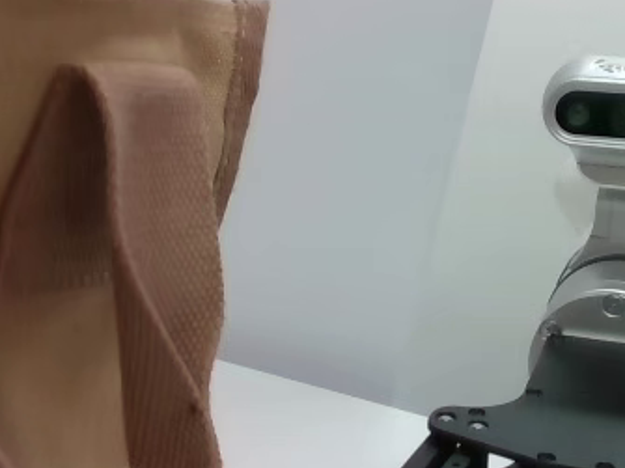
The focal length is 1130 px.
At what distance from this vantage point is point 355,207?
31.48 inches

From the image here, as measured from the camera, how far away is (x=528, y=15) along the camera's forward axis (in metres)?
1.70

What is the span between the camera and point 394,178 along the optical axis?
795 millimetres

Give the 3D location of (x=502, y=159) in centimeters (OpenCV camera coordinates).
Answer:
(29.0, -11.4, 171.8)

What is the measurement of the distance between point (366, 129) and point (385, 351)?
0.531 ft

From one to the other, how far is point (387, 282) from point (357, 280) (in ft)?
0.07

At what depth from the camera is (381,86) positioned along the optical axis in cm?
78.4

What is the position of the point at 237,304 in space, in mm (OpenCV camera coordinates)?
(-53, 50, 812)

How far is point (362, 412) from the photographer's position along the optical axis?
699mm

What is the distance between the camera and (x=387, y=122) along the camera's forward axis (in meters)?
0.79

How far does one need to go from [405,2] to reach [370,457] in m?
0.32

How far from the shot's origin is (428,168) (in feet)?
2.60

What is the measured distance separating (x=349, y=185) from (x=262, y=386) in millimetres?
169

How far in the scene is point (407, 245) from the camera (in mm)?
804

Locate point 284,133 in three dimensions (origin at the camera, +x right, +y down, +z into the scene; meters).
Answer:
(-0.019, -0.070, 0.790)

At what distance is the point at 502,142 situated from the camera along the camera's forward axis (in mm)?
1717
